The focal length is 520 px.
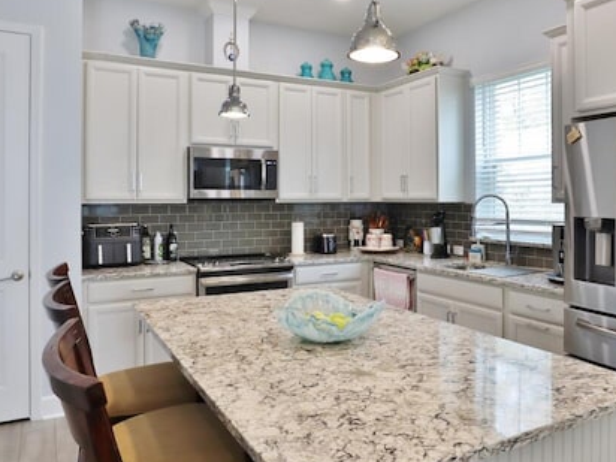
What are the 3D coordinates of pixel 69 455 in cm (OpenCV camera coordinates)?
(-128, 120, 290)

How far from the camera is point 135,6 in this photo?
4.13m

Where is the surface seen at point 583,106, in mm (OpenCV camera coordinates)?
(1369, -617, 2538)

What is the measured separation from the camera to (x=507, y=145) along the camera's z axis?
3.90m

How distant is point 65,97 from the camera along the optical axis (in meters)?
3.38

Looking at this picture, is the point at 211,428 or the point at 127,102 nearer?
the point at 211,428

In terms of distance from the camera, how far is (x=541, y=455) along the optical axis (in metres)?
1.12

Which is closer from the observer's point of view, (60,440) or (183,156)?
(60,440)

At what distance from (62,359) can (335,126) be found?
372 cm

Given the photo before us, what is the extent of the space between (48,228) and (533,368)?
3.00 m

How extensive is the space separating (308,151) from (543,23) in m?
2.02

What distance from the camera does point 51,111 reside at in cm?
336

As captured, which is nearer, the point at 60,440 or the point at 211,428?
the point at 211,428

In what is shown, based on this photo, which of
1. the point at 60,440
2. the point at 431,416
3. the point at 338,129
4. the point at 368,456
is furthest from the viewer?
the point at 338,129

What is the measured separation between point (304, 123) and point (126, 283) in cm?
195

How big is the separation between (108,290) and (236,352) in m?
2.16

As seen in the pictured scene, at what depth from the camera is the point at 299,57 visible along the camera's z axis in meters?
4.80

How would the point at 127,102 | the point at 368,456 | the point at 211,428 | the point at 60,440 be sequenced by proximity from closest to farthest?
the point at 368,456 < the point at 211,428 < the point at 60,440 < the point at 127,102

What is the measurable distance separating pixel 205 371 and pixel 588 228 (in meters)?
1.96

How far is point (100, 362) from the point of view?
11.5 ft

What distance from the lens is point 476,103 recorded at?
13.6ft

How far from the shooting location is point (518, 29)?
375 cm

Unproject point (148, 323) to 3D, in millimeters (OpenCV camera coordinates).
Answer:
(-617, 358, 2073)
